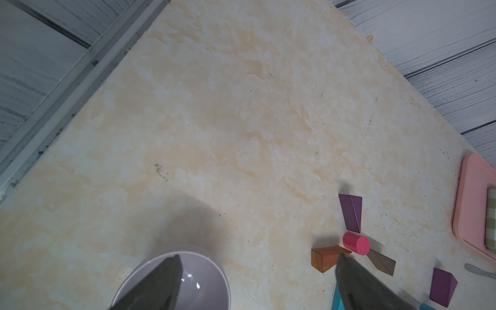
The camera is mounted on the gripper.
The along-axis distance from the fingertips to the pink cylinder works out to 0.14 meters.
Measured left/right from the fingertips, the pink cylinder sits 0.17 meters to the right.
